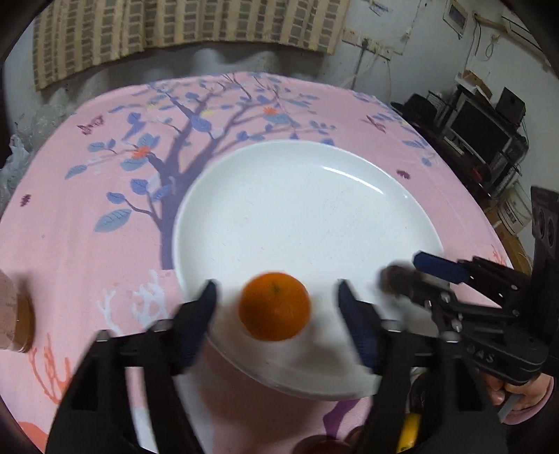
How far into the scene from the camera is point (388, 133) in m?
0.406

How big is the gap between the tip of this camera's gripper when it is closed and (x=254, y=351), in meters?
0.047

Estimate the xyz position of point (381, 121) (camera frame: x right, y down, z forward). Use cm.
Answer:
(26.5, -27.5, 44.7)

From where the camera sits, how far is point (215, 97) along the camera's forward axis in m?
0.351

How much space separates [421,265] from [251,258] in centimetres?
14.6

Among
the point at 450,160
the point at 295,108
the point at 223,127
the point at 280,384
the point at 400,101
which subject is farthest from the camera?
the point at 400,101

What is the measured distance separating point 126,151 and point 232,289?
0.802ft

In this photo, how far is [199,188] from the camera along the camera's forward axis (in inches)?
6.78

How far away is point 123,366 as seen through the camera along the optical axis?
55 millimetres

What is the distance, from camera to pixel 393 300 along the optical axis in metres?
0.169

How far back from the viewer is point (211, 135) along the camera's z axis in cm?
27.5

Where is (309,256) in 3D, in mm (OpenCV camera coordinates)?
(28, 23, 184)

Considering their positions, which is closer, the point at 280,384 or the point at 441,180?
the point at 280,384

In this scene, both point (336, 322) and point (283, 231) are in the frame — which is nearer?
point (336, 322)

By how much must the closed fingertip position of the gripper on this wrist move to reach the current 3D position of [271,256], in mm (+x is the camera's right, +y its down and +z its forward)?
(-4, -13, 47)

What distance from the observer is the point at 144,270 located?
15.1cm

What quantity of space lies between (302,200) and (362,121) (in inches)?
13.28

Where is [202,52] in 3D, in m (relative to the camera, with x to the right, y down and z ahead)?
(-0.315, -0.759, 0.642)

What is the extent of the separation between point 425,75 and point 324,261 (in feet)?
4.940

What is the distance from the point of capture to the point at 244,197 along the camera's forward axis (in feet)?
0.670

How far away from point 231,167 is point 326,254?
12.2cm

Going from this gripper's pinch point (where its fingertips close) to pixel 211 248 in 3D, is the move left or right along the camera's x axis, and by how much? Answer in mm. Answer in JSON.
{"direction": "left", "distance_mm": 51}

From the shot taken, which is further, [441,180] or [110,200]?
[441,180]

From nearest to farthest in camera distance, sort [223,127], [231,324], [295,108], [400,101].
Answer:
[231,324] < [223,127] < [295,108] < [400,101]

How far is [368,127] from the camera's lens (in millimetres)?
402

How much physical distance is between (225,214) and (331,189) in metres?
0.122

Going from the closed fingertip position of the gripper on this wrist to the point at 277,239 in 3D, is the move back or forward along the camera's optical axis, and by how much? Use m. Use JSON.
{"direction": "forward", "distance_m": 0.059}
